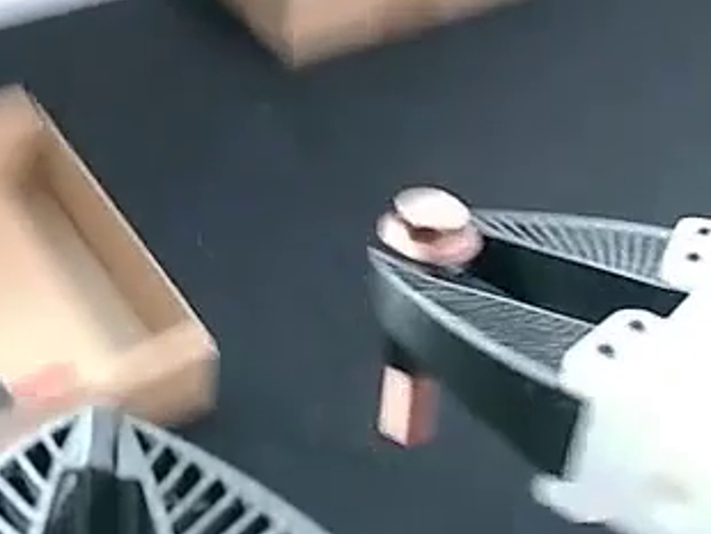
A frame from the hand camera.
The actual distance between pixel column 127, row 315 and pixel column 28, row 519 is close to 321 mm.
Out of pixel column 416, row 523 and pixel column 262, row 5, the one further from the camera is pixel column 262, row 5.
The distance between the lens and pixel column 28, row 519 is 101 mm.
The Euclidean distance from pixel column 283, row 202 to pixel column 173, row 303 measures 98 mm.
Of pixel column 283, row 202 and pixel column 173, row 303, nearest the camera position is pixel column 173, row 303.
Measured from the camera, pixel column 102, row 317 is 412 mm away.
